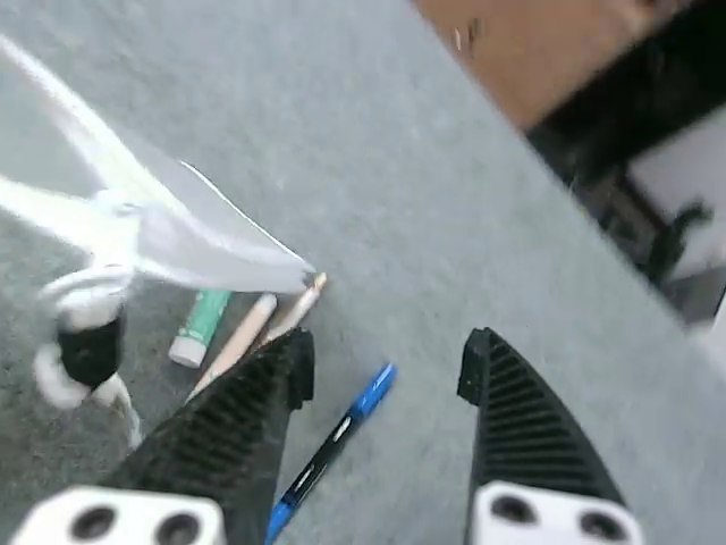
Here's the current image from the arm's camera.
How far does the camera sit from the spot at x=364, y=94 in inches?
Roughly 17.7 inches.
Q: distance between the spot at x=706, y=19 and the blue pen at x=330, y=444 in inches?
Roughly 54.6 inches in a straight line.
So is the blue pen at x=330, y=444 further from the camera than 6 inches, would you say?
yes
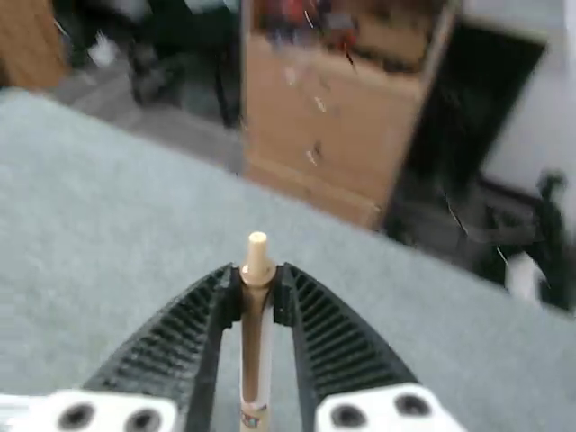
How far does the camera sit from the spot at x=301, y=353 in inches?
Roughly 3.9 inches.
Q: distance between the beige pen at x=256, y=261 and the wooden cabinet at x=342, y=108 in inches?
Roughly 45.1 inches in a straight line.
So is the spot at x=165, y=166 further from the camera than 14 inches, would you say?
yes
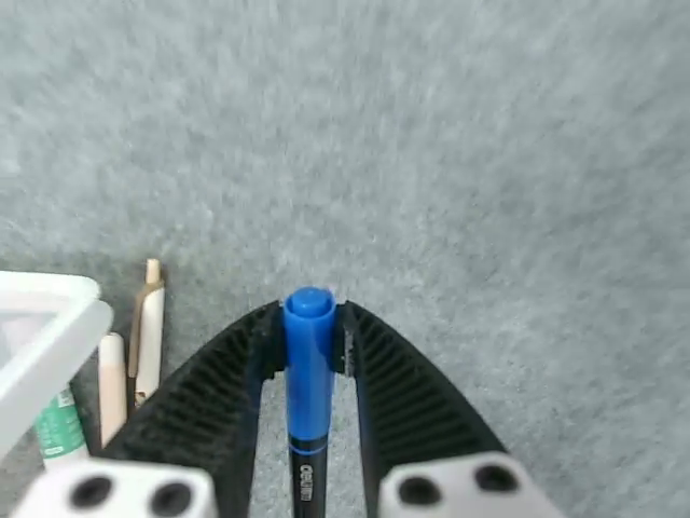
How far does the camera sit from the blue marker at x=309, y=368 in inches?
Roughly 5.2 inches.
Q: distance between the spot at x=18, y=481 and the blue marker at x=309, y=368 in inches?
Roughly 8.7 inches in a straight line.
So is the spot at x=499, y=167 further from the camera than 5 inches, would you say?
yes
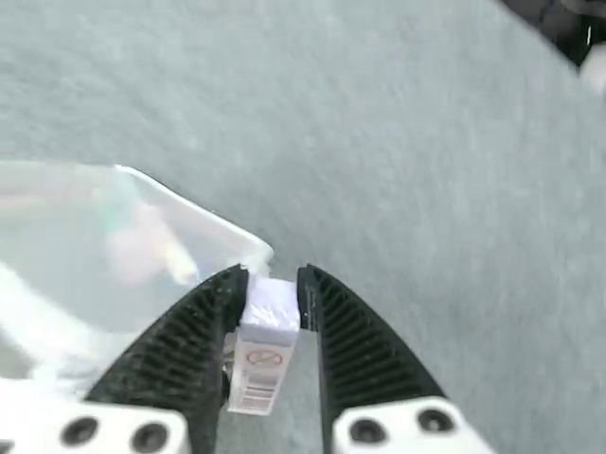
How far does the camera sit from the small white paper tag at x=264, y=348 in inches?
Roughly 5.0 inches.
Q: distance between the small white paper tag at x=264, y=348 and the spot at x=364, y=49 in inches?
Roughly 11.0 inches in a straight line.
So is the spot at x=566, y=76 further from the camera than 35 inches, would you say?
no
